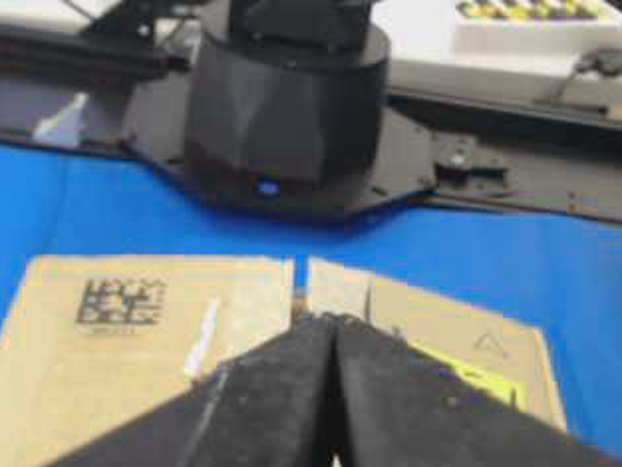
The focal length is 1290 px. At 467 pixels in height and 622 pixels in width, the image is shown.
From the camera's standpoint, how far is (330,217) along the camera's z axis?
30.91 inches

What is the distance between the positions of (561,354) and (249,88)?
0.25 m

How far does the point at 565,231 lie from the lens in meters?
0.84

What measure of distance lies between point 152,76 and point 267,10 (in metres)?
0.21

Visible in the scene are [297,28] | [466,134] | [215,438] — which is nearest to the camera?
[215,438]

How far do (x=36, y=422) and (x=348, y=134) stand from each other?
0.42m

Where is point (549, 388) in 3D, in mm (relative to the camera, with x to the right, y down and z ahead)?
(91, 59, 491)

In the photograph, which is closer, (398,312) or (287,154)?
(398,312)

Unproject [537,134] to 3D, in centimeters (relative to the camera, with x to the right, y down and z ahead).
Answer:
(17.2, -7.5, 98.4)

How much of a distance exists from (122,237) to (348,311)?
0.30 meters

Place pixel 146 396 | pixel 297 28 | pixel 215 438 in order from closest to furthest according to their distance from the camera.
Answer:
pixel 215 438 → pixel 146 396 → pixel 297 28

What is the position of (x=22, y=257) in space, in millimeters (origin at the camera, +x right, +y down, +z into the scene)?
(-160, 13, 720)

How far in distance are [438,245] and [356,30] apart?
0.14 meters

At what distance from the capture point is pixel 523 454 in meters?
0.11

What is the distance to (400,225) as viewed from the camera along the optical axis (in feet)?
2.67

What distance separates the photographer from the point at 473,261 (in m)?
0.79

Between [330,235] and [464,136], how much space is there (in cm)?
21.2

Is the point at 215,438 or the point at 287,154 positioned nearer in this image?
the point at 215,438

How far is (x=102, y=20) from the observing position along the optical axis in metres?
1.01

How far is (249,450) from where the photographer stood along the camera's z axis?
104 millimetres

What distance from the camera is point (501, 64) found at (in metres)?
1.23

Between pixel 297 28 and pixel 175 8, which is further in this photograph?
pixel 175 8

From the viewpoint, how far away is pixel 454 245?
0.80 meters
